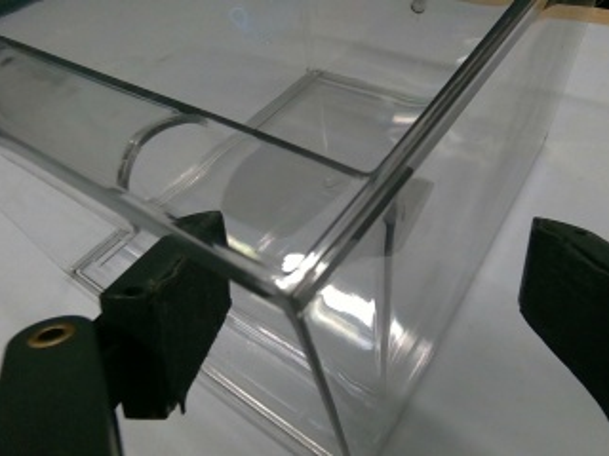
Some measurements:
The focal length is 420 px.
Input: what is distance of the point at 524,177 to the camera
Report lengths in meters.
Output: About 0.180m.
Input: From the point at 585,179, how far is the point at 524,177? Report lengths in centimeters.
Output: About 3.6cm.
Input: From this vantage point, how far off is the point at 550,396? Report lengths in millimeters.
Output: About 130mm.
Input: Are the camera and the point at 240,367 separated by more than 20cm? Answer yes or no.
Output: No.
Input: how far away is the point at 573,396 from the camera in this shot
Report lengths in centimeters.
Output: About 12.9cm.
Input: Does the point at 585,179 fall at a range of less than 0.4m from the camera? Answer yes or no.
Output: Yes.
